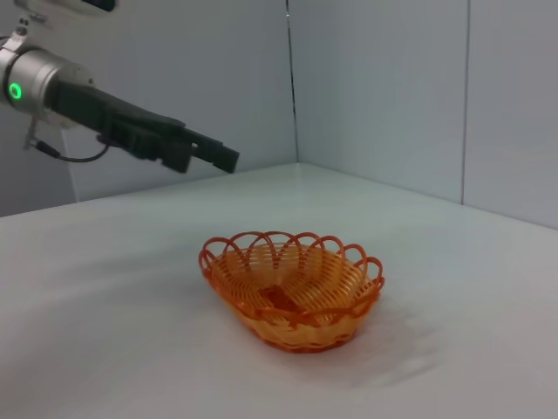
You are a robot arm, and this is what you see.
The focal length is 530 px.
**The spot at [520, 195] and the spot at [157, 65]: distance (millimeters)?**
582

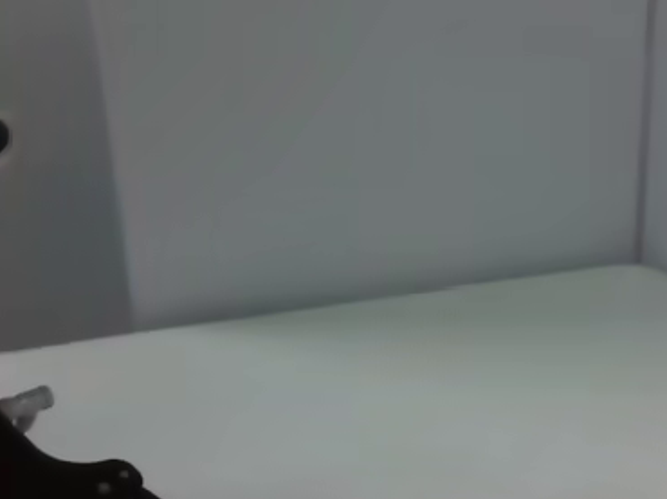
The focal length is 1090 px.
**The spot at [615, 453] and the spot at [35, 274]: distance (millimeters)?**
653

